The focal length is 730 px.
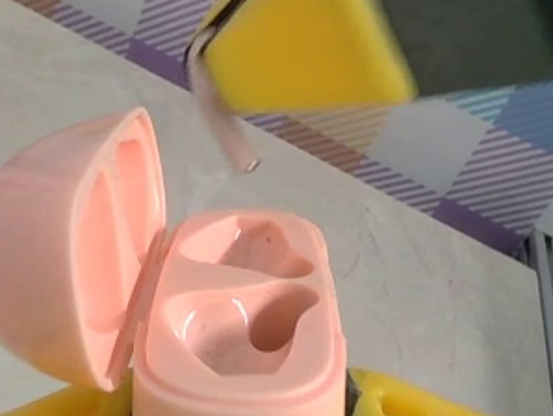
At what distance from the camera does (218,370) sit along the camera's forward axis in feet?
0.250

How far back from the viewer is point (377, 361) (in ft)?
1.594

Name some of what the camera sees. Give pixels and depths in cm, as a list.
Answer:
- lid (51, 247): 6.2 cm
- open charging case (240, 340): 8.0 cm

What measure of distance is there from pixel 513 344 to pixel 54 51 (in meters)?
0.441

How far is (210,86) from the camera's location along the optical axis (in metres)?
0.161

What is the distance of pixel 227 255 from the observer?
0.317 feet

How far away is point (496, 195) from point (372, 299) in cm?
24.9

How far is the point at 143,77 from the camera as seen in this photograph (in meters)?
0.643

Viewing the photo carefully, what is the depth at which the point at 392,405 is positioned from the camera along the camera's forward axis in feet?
0.273

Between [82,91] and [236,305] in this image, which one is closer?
[236,305]

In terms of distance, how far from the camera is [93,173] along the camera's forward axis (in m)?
0.070

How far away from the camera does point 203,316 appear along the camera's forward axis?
0.256ft

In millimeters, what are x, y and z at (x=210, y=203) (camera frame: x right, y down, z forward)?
(-49, -4, 543)

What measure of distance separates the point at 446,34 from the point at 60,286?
99 mm

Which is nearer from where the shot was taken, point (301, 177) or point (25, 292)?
point (25, 292)

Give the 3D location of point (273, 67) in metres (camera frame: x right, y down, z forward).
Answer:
(-0.001, -0.028, 0.144)

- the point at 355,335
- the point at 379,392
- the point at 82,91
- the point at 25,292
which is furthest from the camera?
the point at 82,91

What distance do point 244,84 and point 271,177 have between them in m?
0.459
